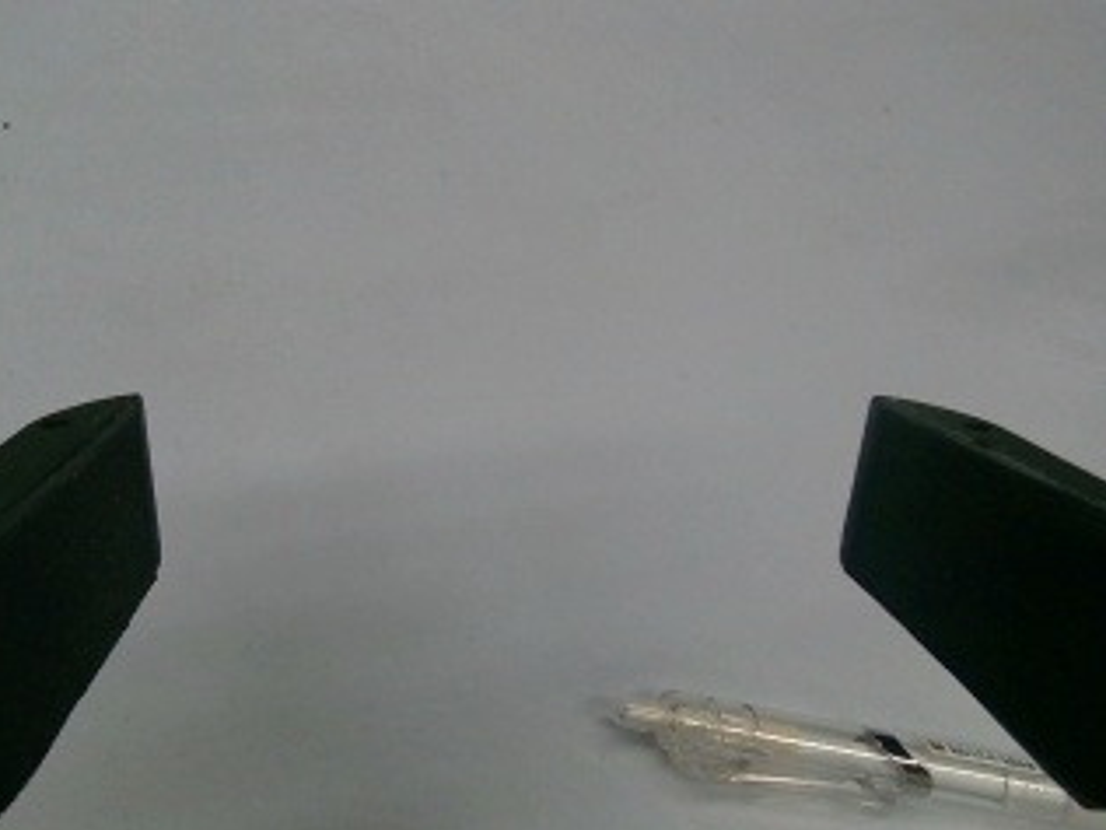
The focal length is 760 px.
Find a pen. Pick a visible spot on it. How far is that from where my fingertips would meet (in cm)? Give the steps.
Where the fingertips would meet: pixel (519, 434), depth ≈ 11.2 cm
Pen: pixel (733, 744), depth ≈ 16.6 cm
Forward = object depth − fingertip depth = 16.6 − 11.2 = 5.4 cm
Right of the fingertips ≈ 5.2 cm
Down from the fingertips ≈ 6.9 cm
Total distance = √(forward² + right² + down²) = √(5.4² + 5.2² + 6.9²) = 10.2 cm
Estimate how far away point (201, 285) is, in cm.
21.7
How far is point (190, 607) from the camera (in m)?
0.166
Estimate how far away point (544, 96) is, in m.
0.299
